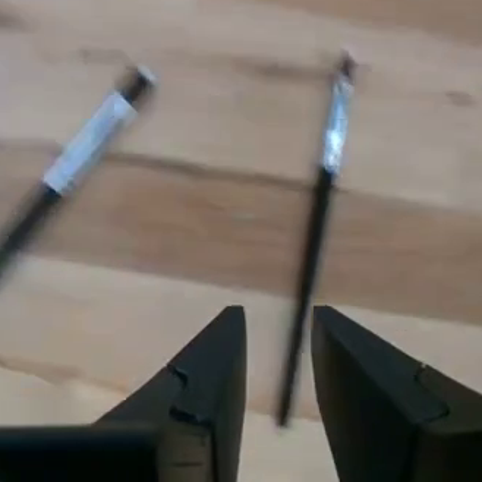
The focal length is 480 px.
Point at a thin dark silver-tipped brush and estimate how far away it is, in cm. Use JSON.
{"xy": [343, 82], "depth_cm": 16.2}
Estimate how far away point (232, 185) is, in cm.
17.2
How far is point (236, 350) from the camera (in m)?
0.081
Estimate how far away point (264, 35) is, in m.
0.159
